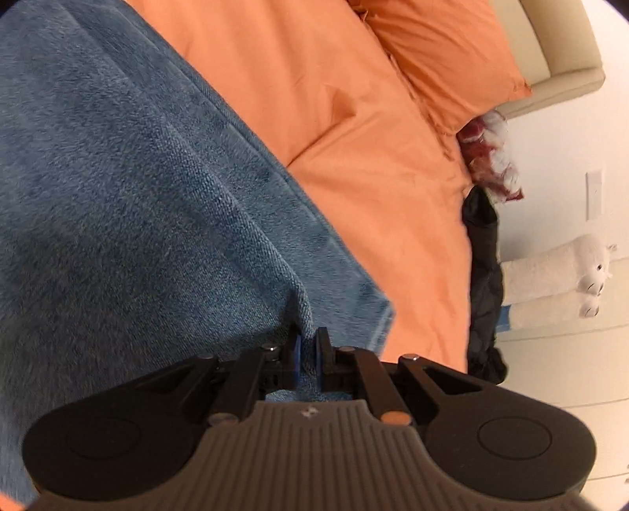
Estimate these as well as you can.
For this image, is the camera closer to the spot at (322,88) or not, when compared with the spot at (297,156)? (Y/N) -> N.
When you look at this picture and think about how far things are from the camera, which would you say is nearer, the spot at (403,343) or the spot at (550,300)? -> The spot at (403,343).
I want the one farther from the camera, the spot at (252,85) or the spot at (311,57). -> The spot at (311,57).
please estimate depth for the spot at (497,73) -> Roughly 41.4 centimetres.
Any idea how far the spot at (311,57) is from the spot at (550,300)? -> Roughly 124.2 centimetres.
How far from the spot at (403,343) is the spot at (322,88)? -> Roughly 27.3 centimetres.
